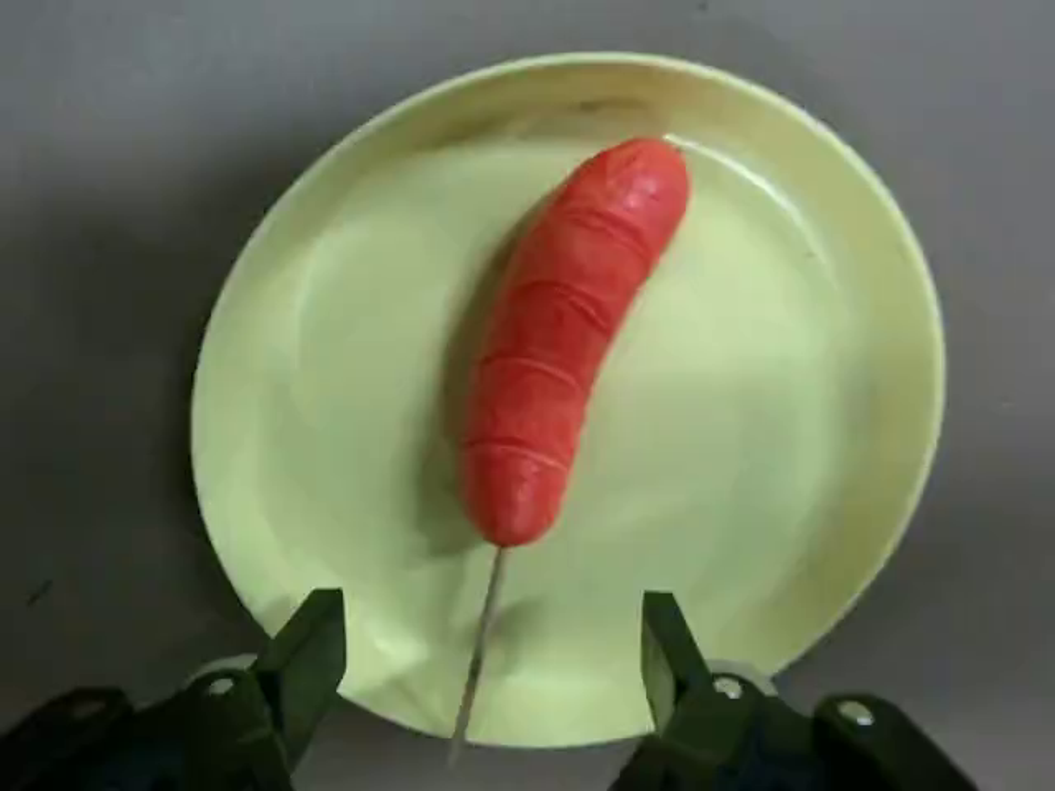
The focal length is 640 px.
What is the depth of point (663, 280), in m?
0.162
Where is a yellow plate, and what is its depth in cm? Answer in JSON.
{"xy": [760, 437], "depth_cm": 18.2}
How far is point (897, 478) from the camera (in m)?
0.176
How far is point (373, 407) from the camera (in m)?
0.166
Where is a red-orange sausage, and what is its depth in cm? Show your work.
Pixel: (584, 259)
Edges: (476, 523), (638, 139)
Span in the image = √((638 - 476)² + (523 - 139)²) = 417 px
Real span ≈ 9.9 cm
Depth = focal length · real span / span in the image = 640 · 9.9 / 417 = 15.2 cm
